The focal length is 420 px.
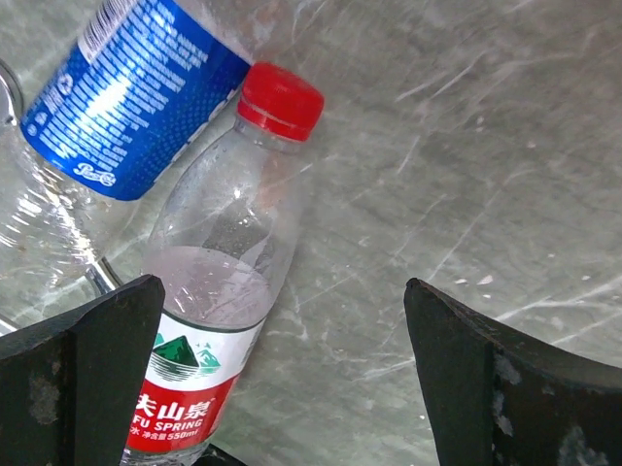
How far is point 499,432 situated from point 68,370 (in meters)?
0.088

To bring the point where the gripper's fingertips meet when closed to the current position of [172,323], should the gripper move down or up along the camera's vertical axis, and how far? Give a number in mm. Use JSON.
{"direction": "down", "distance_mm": 20}

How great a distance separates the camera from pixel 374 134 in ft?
0.651

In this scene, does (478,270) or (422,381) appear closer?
(422,381)

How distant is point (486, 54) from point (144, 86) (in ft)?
0.461

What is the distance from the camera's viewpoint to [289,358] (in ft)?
0.835

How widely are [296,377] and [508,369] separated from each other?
199 mm

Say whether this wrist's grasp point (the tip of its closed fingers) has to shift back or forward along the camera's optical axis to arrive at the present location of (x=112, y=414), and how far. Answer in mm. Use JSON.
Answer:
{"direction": "back", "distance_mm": 40}

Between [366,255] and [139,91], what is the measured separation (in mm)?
134

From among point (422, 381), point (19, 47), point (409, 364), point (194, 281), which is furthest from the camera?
point (409, 364)

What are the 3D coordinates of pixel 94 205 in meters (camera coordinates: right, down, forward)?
(-0.105, -0.013, 0.200)

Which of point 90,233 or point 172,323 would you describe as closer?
point 172,323

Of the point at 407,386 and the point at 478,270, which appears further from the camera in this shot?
the point at 407,386

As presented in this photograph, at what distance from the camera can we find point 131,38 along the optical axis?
0.449 feet

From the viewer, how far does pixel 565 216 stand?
206mm

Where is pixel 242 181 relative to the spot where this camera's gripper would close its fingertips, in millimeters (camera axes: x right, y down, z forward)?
(-18, -40, 23)

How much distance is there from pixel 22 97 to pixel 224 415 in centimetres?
22.2

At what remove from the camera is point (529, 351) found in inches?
3.30

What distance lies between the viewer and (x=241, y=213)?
0.173m

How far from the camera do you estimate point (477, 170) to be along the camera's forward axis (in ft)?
0.659

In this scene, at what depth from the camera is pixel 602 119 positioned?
0.187m

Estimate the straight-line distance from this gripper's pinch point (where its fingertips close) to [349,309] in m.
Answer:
0.097

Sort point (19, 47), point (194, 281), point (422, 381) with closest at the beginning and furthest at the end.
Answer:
1. point (422, 381)
2. point (194, 281)
3. point (19, 47)

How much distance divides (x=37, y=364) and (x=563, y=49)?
213mm

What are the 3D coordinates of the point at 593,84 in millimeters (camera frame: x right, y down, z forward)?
(121, -64, 182)

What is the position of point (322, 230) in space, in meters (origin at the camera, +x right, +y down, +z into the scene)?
(0.006, -0.001, 0.220)

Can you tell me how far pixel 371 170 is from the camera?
0.205m
